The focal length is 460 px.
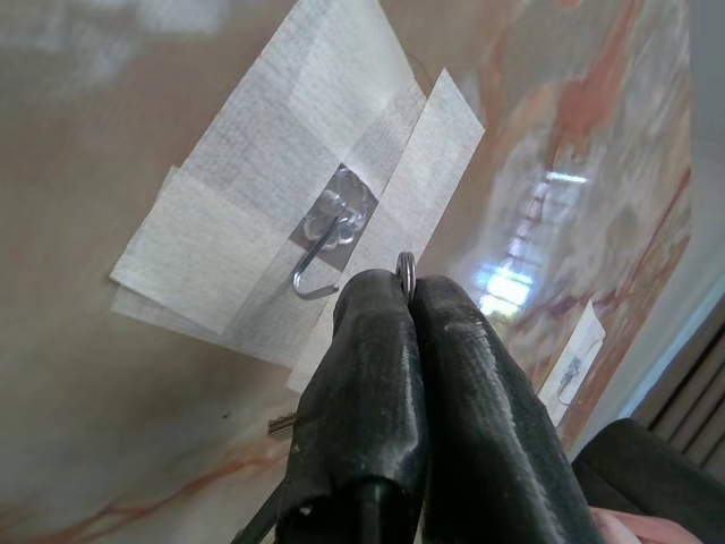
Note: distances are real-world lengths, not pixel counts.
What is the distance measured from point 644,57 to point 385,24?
0.200 m

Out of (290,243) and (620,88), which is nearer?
(290,243)

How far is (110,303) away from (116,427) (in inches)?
1.26

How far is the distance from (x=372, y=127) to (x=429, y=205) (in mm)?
41

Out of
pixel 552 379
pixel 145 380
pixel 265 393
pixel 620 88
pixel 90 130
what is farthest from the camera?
pixel 552 379

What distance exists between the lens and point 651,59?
0.827 feet

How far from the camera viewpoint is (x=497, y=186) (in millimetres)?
183

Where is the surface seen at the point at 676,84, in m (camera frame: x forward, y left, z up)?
(0.303, -0.213, 0.122)

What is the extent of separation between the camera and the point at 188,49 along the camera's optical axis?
87mm

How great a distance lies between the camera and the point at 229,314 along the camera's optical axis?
11.4 centimetres

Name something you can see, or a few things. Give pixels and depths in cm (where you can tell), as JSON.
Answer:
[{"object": "key ring", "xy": [404, 266]}, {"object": "hook", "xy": [335, 223], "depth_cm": 12.7}]

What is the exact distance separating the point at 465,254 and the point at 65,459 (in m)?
0.145

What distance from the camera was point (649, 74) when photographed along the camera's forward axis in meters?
0.258

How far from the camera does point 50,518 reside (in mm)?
101

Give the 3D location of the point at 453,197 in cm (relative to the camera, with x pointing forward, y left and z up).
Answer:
(16.3, -3.4, 2.5)

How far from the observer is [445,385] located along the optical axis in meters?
0.062

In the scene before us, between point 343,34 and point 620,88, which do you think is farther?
point 620,88

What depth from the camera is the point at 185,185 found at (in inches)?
3.74
